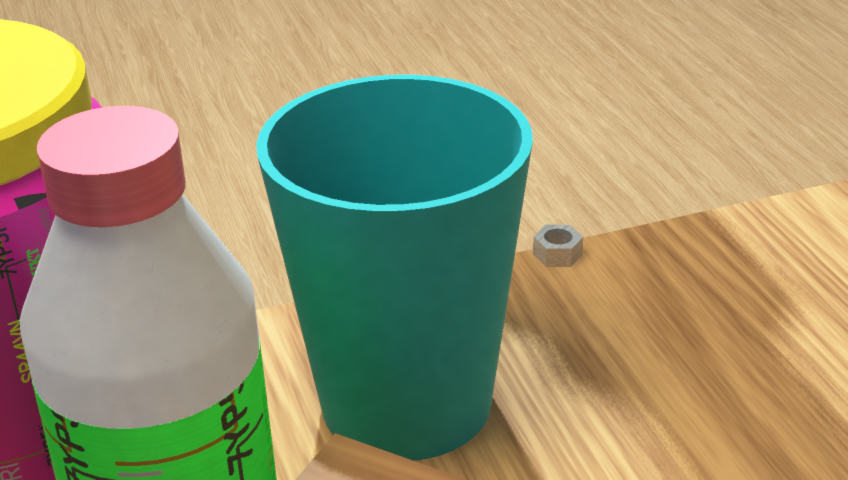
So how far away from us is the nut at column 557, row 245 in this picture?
49.4 centimeters
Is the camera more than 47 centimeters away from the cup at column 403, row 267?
no
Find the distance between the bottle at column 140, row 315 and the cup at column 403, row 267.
9.1 centimeters
